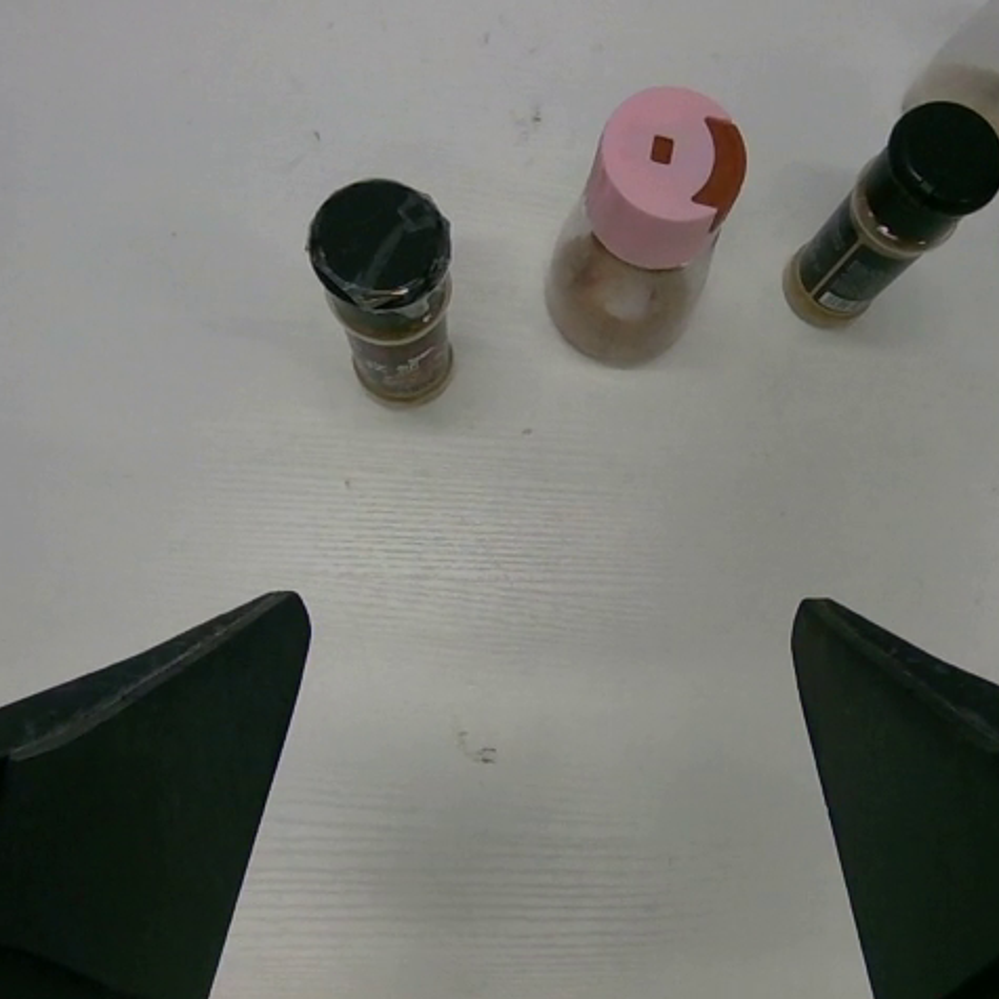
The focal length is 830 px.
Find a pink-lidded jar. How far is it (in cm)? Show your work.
Location: (627, 272)
Edge pixels: (584, 200), (712, 253)
Size in pixels = √((712 - 584)² + (253 - 200)²) = 139 px
Actual size ≈ 4.6 cm
Depth = focal length · actual size / size in pixels = 830 · 4.6 / 139 = 27.5 cm
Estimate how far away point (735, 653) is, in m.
0.334
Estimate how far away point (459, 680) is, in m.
0.319
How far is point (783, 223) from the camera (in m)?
0.369
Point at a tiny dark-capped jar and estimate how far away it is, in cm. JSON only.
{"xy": [381, 251], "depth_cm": 23.4}
